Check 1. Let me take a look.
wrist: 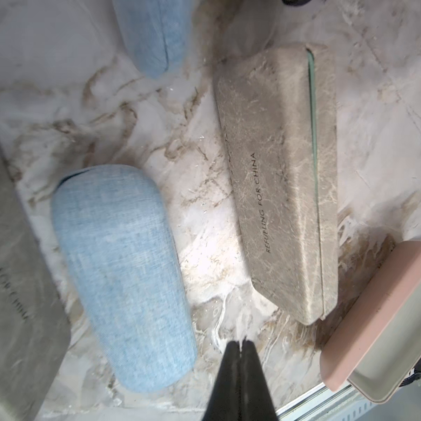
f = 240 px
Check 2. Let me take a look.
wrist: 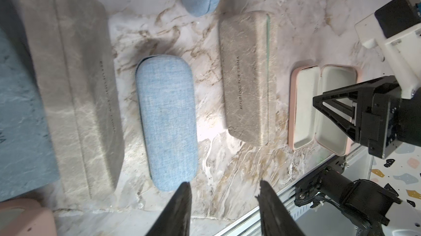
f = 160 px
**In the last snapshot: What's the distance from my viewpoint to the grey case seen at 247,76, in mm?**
206 millimeters.

